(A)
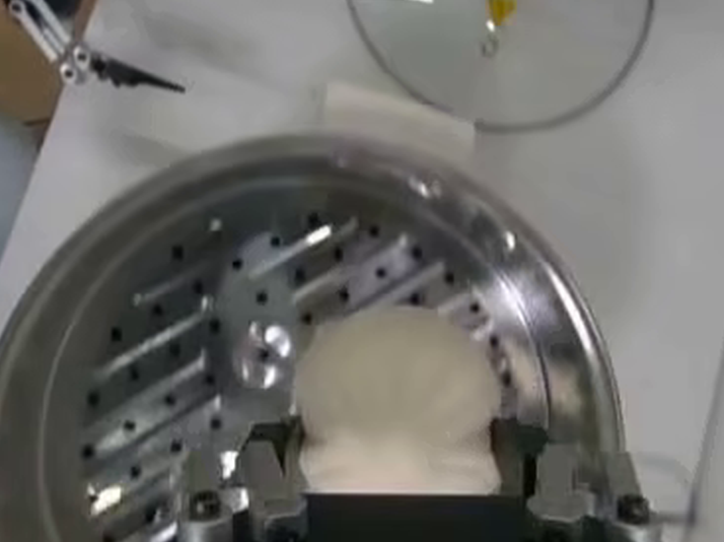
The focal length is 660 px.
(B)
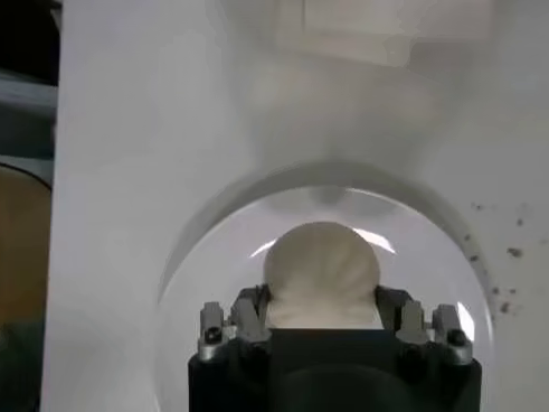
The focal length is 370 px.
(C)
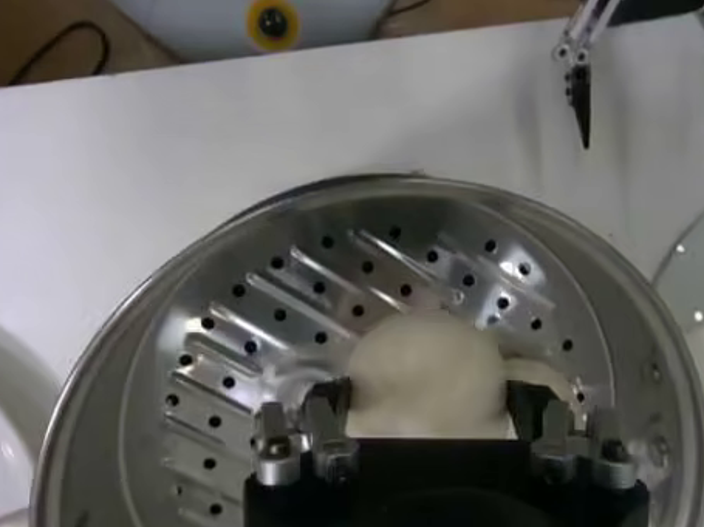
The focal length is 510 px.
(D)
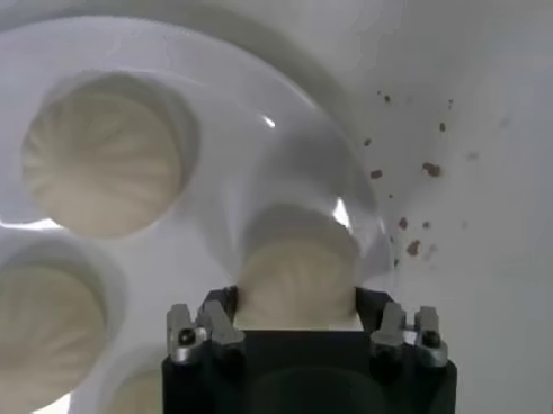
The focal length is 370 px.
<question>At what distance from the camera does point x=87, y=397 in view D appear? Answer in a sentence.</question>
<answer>The depth of point x=87, y=397 in view D is 23.7 centimeters.</answer>
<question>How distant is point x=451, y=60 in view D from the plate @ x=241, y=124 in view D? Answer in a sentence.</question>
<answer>The actual distance between the plate @ x=241, y=124 in view D and point x=451, y=60 in view D is close to 14.7 centimeters.</answer>
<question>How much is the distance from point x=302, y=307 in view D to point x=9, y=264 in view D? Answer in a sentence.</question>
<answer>distance from point x=302, y=307 in view D to point x=9, y=264 in view D is roughly 17.3 centimeters</answer>
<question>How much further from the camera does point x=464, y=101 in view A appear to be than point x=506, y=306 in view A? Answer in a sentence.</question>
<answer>Depth-wise, point x=464, y=101 in view A exceeds point x=506, y=306 in view A by 19.2 centimeters.</answer>
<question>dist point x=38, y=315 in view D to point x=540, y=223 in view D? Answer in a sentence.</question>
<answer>The segment joining point x=38, y=315 in view D and point x=540, y=223 in view D has a length of 33.2 centimeters.</answer>
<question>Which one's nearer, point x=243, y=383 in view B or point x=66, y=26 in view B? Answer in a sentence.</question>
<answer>Of the two, point x=243, y=383 in view B and point x=66, y=26 in view B, the one nearest the camera is point x=243, y=383 in view B.</answer>
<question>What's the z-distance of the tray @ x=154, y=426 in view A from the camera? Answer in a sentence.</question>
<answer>Seen from the camera, the tray @ x=154, y=426 in view A lies at a depth of 34.7 centimeters.</answer>
